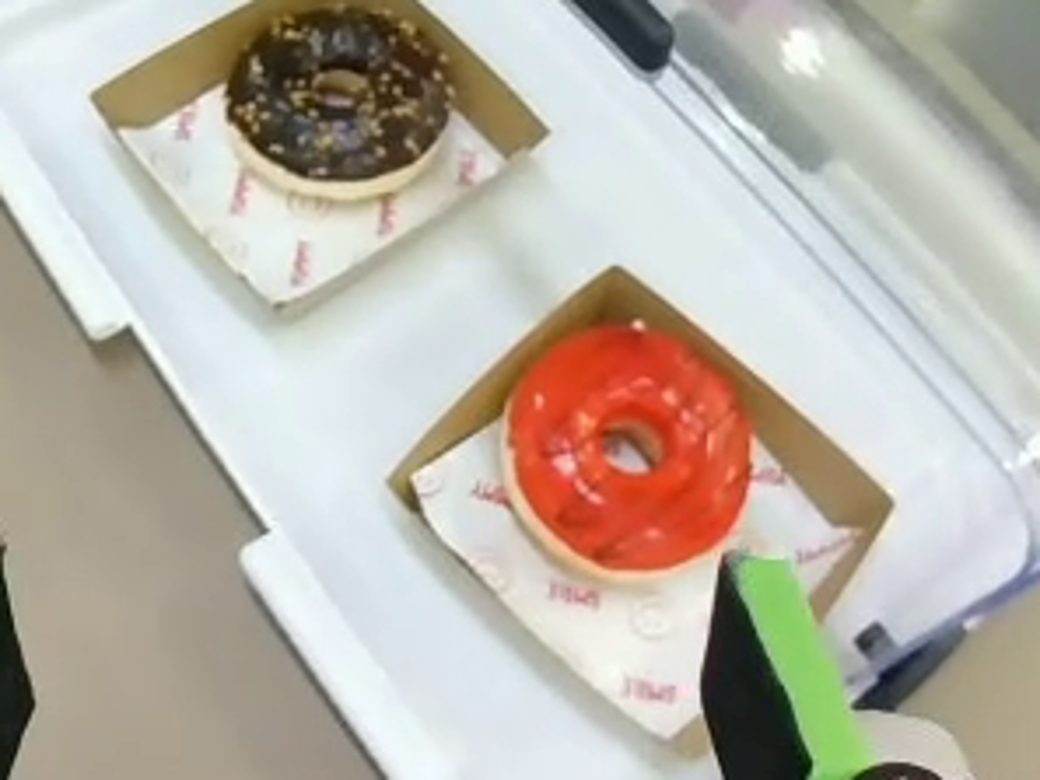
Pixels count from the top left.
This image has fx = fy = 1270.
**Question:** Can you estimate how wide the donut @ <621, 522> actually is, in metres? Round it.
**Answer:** about 0.09m

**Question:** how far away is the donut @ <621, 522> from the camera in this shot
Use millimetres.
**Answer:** about 419mm

